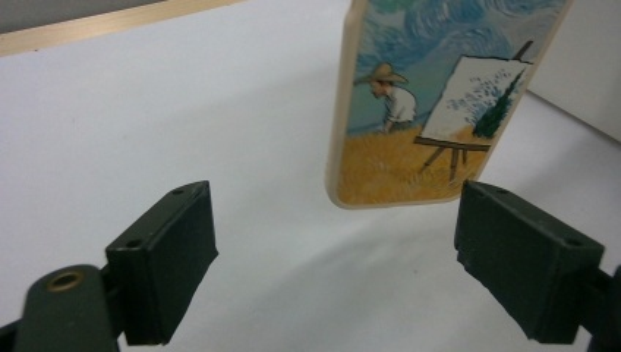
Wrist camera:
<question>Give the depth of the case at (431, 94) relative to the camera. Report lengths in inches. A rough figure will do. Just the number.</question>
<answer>5</answer>
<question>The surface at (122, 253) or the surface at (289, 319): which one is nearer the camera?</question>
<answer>surface at (122, 253)</answer>
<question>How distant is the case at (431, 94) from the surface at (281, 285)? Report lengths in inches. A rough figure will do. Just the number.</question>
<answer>5</answer>
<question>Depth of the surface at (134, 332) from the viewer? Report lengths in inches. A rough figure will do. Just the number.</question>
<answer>3</answer>
